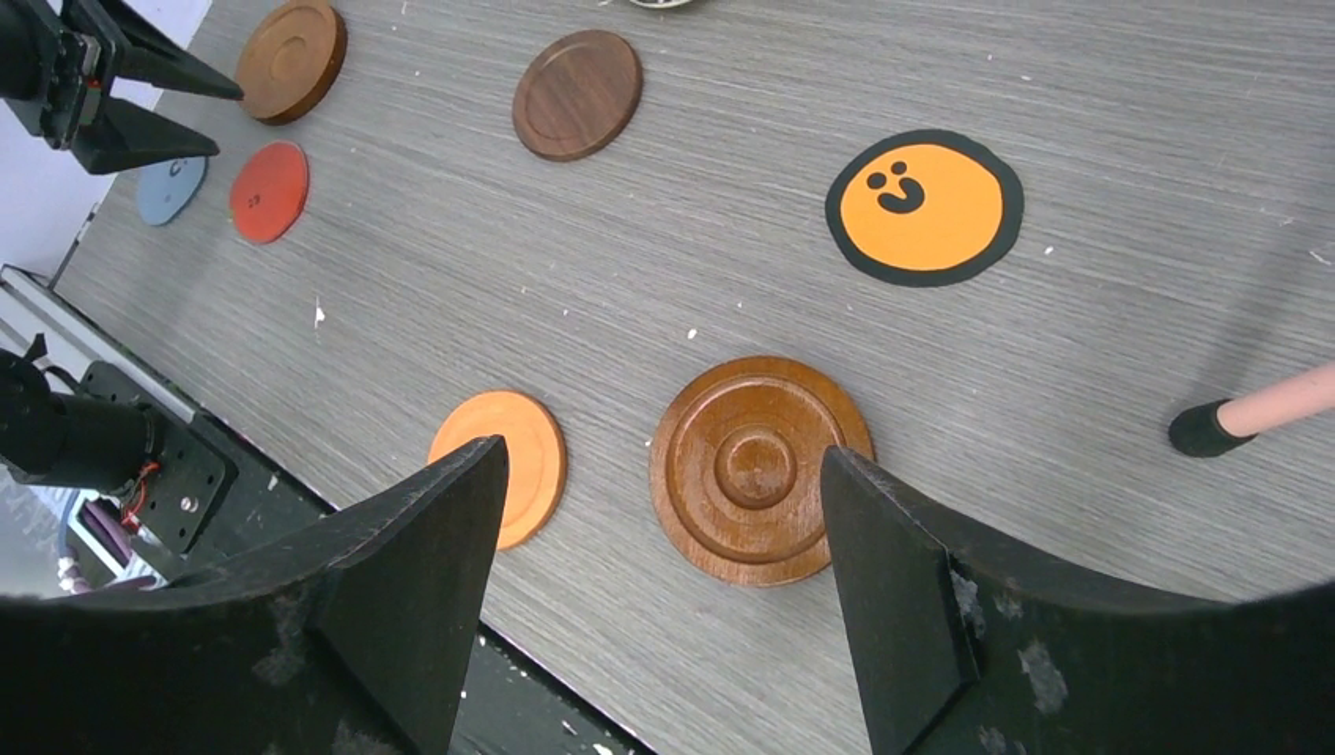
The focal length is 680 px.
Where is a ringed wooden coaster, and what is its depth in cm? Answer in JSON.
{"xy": [753, 423], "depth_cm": 33.0}
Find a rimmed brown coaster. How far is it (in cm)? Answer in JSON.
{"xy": [576, 95], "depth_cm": 42.1}
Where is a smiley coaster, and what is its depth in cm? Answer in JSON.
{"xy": [924, 203], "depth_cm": 33.0}
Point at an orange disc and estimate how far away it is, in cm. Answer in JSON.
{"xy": [271, 187], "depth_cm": 51.6}
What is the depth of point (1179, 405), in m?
0.275
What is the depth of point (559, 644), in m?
0.351
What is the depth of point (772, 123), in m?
0.374
